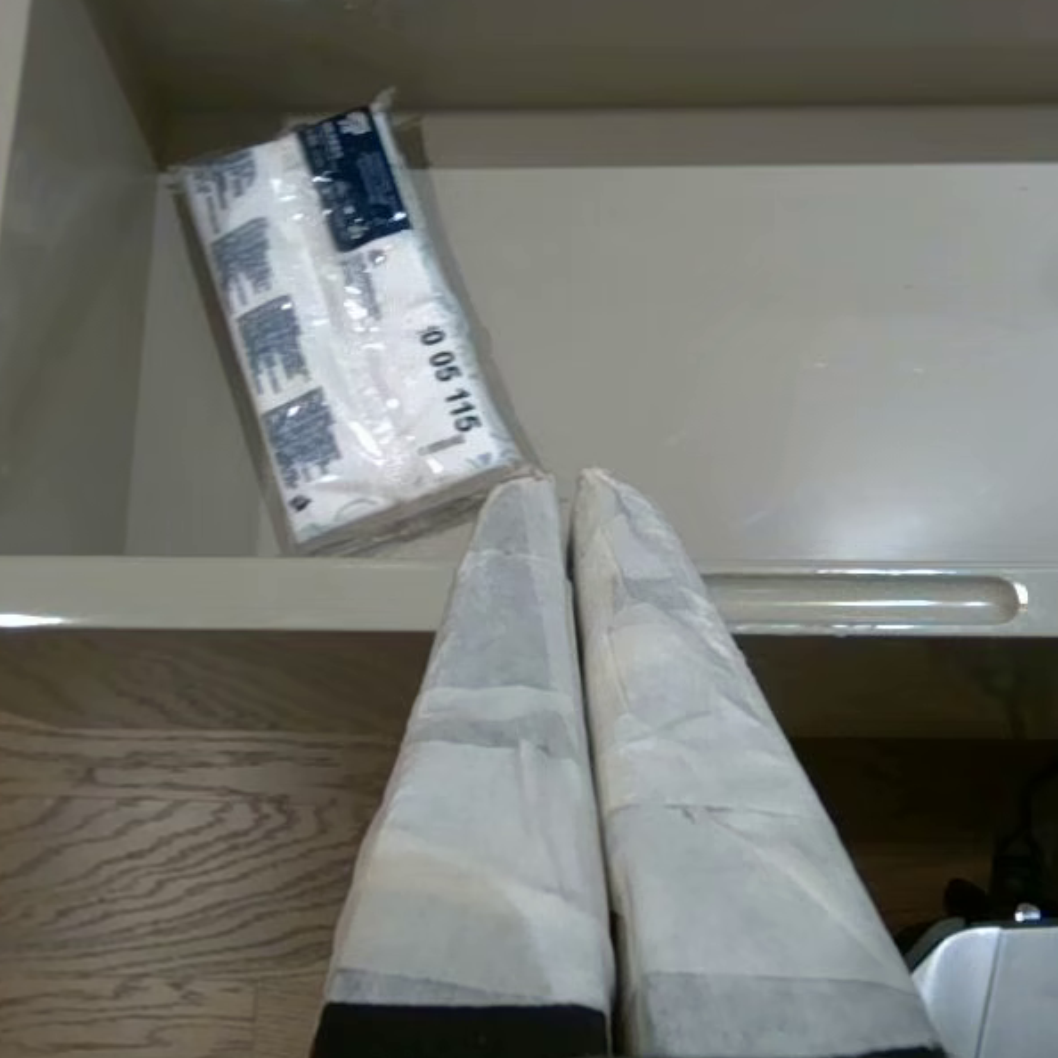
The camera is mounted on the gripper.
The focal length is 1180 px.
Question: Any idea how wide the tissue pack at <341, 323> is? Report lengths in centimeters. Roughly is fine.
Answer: 10cm

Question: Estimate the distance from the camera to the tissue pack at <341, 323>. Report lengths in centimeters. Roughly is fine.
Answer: 51cm

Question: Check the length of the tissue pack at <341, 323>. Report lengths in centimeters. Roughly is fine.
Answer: 19cm

